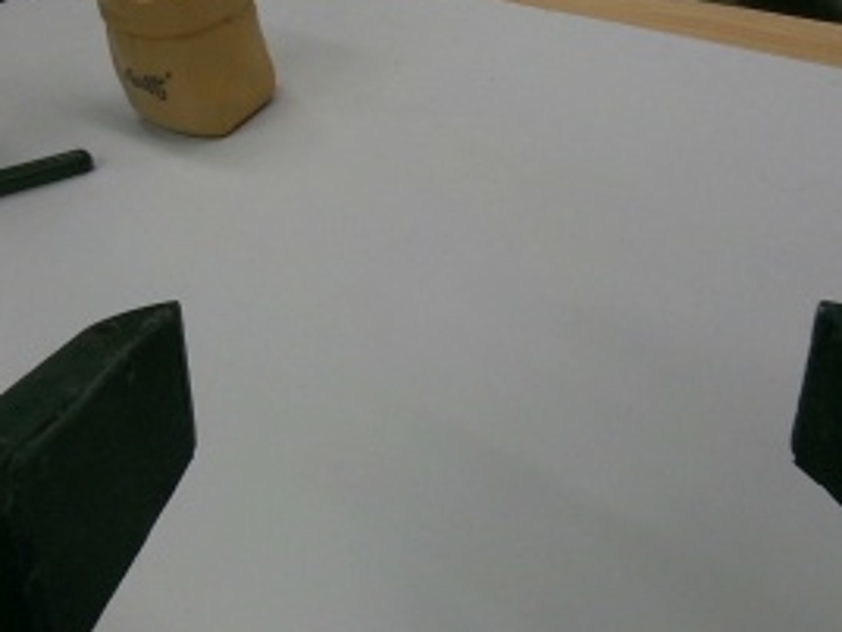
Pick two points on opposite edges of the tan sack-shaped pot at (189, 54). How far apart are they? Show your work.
Actual size ≈ 7.7 cm
Opposite edges: (112, 62), (257, 21)
Apparent size = √((257 - 112)² + (62 - 21)²) = 151 px
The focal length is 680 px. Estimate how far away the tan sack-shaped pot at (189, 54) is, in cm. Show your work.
Depth = focal length × actual size / apparent size = 680 × 7.7 / 151 = 34.7 cm
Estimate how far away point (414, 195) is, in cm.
31.4
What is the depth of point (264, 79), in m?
0.37
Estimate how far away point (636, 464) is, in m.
0.21
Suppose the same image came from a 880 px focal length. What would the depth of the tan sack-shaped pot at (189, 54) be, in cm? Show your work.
Depth = focal length × actual size / apparent size = 880 × 7.7 / 151 = 44.9 cm
